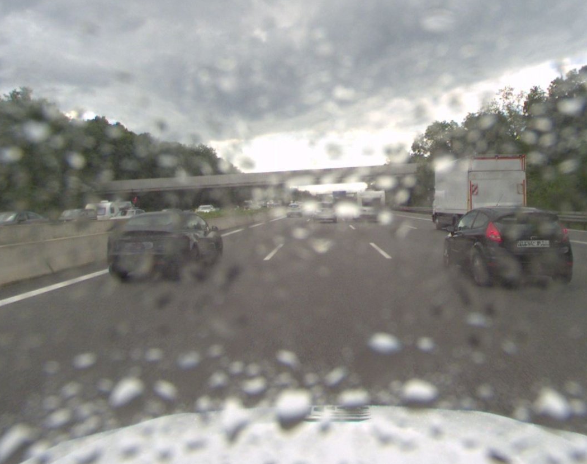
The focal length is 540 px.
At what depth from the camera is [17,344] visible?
20.6ft

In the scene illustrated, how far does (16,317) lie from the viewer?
7922 millimetres

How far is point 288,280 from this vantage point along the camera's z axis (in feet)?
35.2

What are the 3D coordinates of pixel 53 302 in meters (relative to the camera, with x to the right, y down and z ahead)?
(-3.91, 1.12, 9.18)

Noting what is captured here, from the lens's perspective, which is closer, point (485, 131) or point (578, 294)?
point (578, 294)

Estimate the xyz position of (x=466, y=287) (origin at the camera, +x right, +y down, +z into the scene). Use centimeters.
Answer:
(303, 94, 936)

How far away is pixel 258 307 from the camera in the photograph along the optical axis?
8051mm

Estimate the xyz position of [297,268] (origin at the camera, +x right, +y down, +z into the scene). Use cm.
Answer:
(12, 83, 1287)

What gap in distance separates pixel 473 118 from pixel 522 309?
53.0 ft

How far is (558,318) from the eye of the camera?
6750 mm

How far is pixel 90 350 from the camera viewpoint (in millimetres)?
5935

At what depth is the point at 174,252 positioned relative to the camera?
10.5 m

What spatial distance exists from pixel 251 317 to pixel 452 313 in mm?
2685

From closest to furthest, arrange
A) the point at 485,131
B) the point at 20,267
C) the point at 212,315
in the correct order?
1. the point at 212,315
2. the point at 20,267
3. the point at 485,131

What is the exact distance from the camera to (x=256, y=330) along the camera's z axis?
6722 millimetres

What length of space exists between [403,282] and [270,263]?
4.76 metres

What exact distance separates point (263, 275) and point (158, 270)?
8.96ft

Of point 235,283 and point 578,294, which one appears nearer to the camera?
point 578,294

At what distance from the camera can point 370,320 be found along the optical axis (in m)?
6.91

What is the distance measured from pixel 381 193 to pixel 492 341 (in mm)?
37152

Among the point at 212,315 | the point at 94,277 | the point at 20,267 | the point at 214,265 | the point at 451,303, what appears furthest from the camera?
the point at 214,265

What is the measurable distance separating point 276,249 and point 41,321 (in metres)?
11.5

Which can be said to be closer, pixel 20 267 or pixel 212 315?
pixel 212 315
